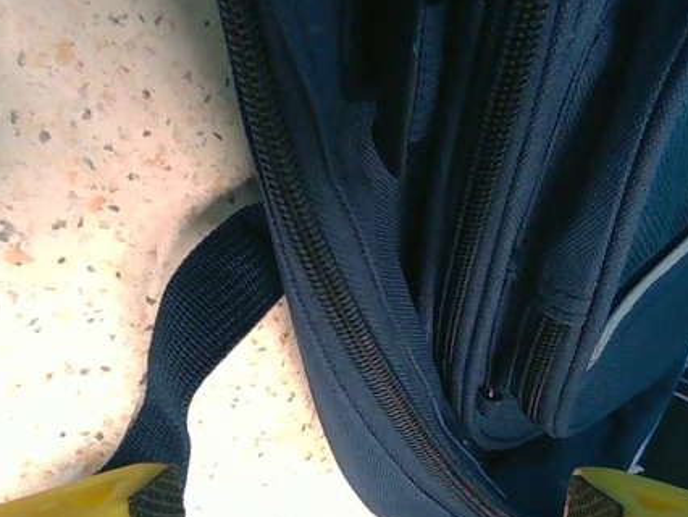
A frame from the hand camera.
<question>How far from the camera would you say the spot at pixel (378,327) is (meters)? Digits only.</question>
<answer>0.139</answer>
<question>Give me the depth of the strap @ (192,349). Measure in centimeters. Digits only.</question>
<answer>15.4</answer>
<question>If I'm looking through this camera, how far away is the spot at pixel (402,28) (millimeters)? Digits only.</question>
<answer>110</answer>
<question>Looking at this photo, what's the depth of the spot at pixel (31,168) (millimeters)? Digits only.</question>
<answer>126</answer>
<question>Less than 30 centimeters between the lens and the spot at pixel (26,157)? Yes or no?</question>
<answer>yes</answer>
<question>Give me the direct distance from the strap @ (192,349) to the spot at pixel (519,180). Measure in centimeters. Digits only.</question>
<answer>8.6</answer>
